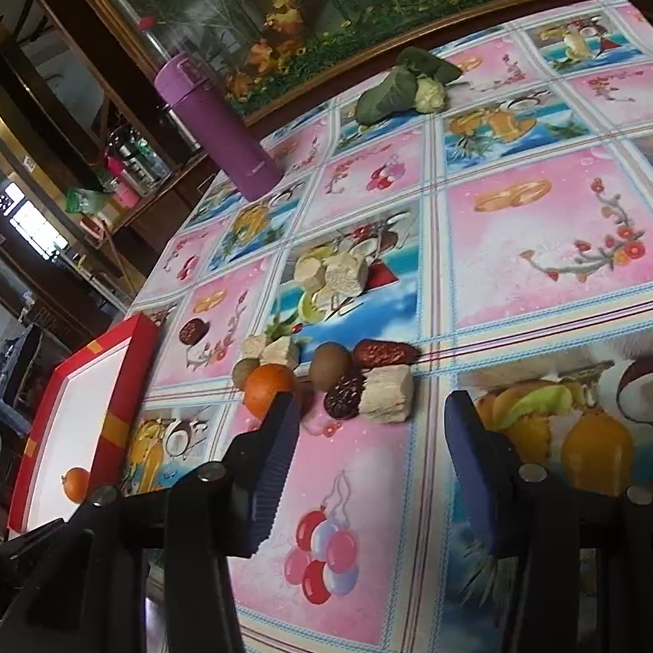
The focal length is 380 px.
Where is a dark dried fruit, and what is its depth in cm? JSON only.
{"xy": [344, 398], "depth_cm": 17.9}
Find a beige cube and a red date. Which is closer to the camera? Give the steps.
Beige cube: at (387, 393), depth ≈ 15.7 cm
Red date: at (384, 353), depth ≈ 18.3 cm
Compare the depths: 15.7 < 18.3
Answer: beige cube
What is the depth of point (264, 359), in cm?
22.7
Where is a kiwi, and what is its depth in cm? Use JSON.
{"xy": [330, 365], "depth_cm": 18.7}
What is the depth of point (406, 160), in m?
0.332
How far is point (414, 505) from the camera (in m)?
0.139
